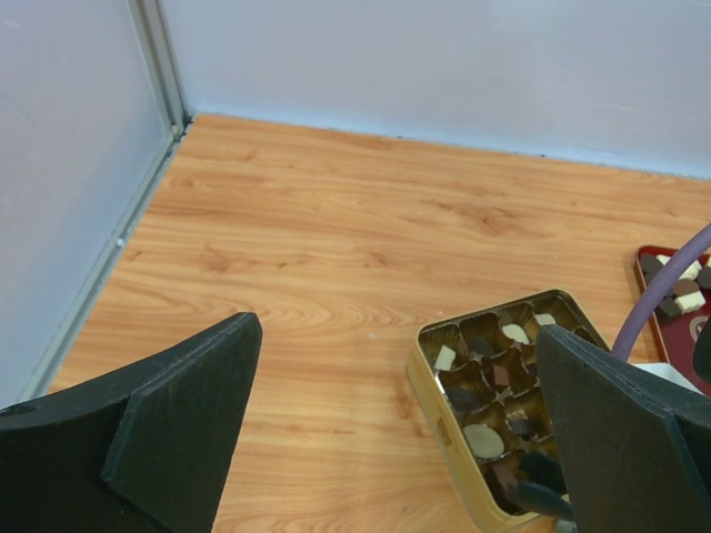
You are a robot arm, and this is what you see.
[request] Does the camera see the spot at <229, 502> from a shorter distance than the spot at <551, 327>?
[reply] no
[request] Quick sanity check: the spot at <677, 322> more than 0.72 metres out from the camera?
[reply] no
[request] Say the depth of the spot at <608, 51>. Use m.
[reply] The distance from the camera to the spot at <608, 51> is 0.608 metres.
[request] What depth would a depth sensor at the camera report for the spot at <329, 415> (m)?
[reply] From where the picture was taken, the spot at <329, 415> is about 0.448 metres away.
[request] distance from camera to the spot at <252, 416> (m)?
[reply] Seen from the camera, the spot at <252, 416> lies at a depth of 0.445 metres.
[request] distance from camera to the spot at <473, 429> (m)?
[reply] The range from the camera to the spot at <473, 429> is 0.414 metres.
